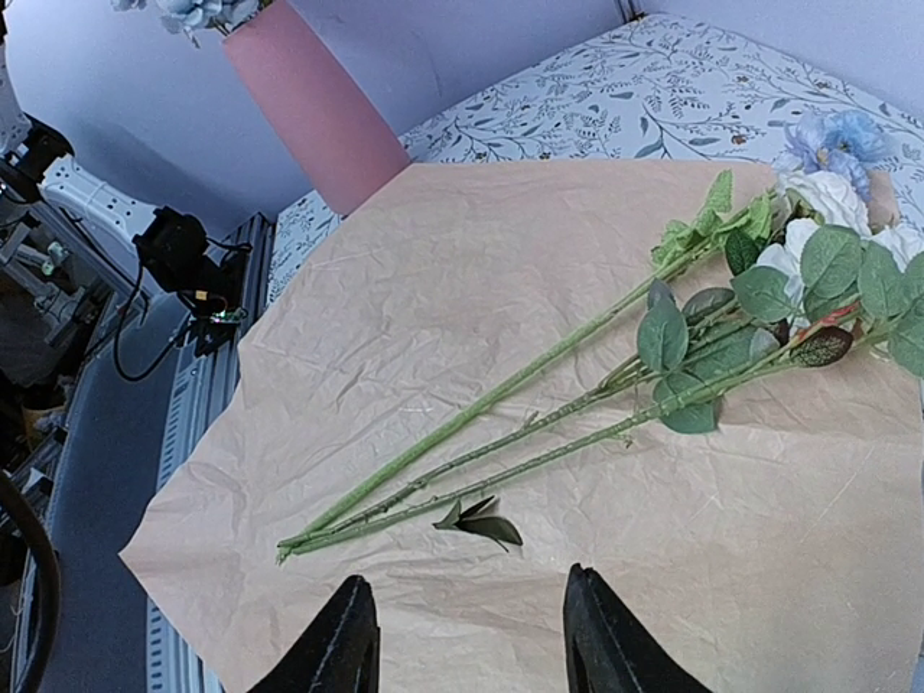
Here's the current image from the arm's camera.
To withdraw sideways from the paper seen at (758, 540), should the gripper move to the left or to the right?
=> Left.
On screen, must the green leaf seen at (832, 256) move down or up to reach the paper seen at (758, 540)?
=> Down.
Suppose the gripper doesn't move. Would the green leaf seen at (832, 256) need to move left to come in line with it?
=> Yep.
